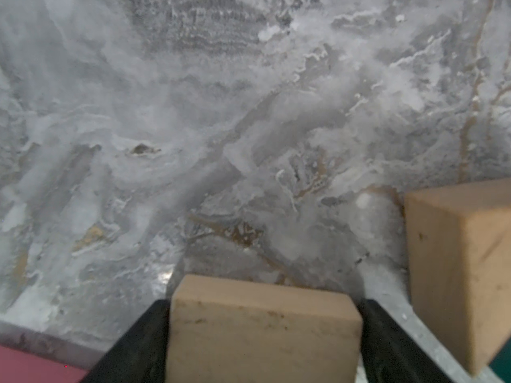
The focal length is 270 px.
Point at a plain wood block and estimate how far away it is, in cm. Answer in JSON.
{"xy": [262, 341], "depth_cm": 8.2}
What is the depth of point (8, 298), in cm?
9.9
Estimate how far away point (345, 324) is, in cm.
8.2
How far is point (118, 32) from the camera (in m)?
0.093
